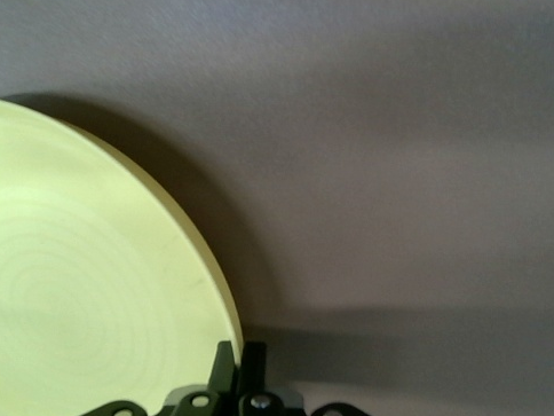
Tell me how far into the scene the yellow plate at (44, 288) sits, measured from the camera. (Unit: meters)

I'd estimate 0.178 meters.

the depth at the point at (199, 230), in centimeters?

Estimated at 15.1 centimeters.

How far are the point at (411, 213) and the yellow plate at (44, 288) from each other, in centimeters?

roughly 14.5 centimeters

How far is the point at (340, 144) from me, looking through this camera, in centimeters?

12.9 centimeters, roughly.

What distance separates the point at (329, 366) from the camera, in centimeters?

I'd say 15.7 centimeters.

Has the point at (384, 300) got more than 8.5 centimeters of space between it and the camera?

yes

